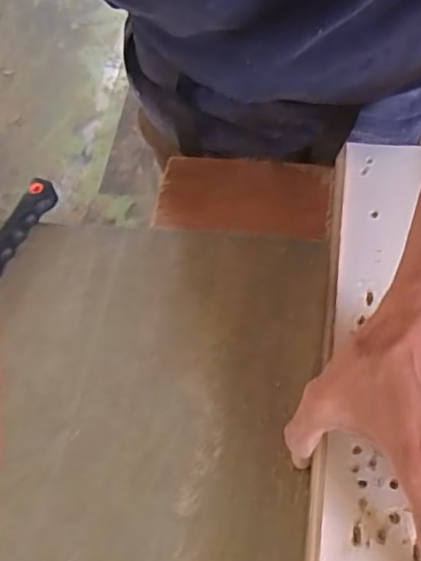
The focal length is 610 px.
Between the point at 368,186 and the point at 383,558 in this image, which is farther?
the point at 368,186

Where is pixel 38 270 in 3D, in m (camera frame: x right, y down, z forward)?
(-0.151, -0.010, 0.546)

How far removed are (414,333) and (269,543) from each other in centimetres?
16.5

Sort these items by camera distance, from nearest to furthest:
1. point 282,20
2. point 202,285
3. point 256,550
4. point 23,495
point 282,20
point 256,550
point 23,495
point 202,285

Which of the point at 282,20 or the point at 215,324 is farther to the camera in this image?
the point at 215,324

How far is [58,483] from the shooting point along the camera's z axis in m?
0.451

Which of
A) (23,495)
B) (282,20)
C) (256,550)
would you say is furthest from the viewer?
(23,495)

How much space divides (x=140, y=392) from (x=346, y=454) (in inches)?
6.34

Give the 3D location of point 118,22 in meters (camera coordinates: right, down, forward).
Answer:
(-0.311, -0.876, 2.020)

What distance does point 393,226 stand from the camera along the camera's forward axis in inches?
19.56

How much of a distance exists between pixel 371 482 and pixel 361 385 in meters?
0.072

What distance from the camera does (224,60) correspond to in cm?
41.3

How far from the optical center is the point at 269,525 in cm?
41.0

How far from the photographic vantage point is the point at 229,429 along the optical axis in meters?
0.447

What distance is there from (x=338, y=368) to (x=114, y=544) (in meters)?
0.189

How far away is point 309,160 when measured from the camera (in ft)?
1.830

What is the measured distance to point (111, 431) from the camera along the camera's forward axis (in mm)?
462

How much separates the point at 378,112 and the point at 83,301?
29.6 cm

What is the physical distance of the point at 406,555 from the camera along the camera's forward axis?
374 mm

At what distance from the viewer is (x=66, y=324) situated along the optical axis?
0.515 meters

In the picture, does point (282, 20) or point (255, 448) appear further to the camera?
point (255, 448)

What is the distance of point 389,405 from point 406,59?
8.69 inches

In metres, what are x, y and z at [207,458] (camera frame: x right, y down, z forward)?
(-0.001, 0.124, 0.439)
